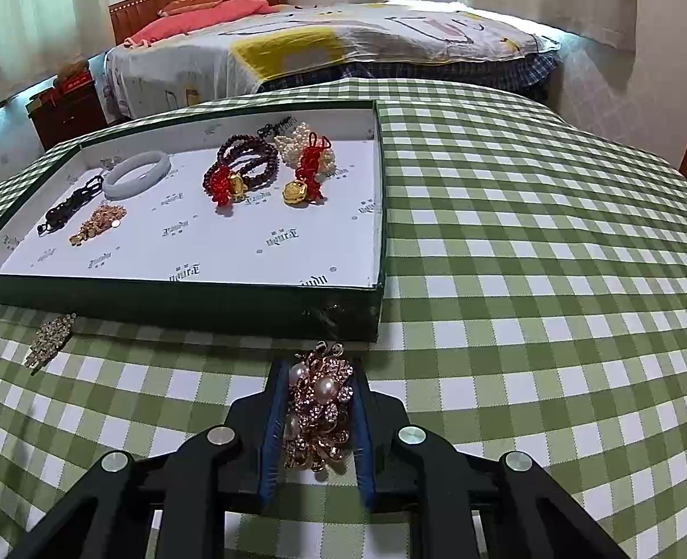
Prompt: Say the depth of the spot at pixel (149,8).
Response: 1.545 m

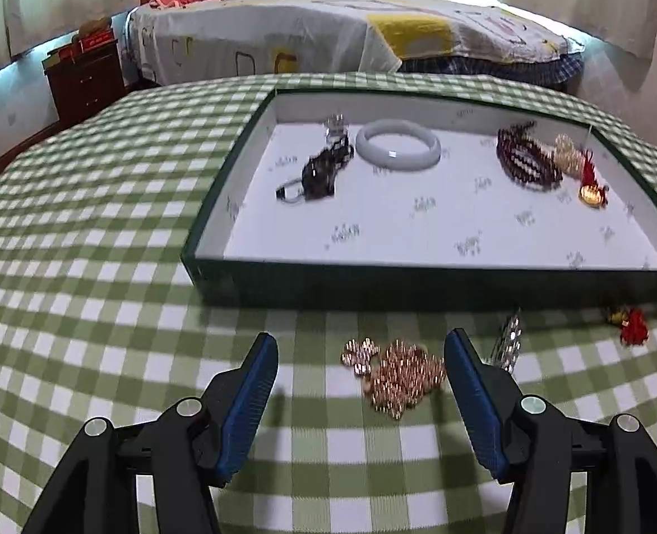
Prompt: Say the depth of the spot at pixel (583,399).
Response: 0.123 m

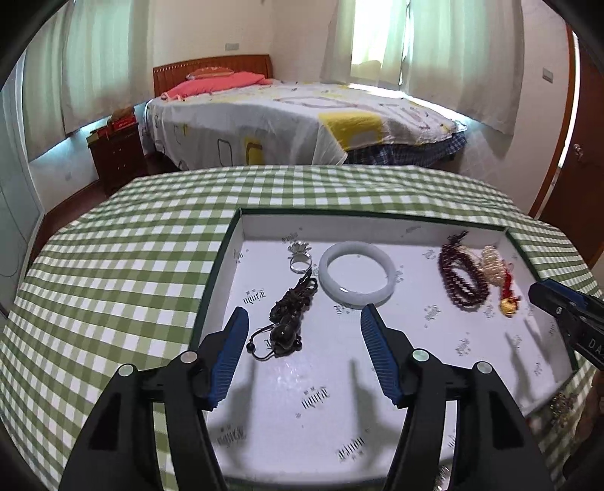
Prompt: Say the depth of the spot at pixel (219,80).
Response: 1.441 m

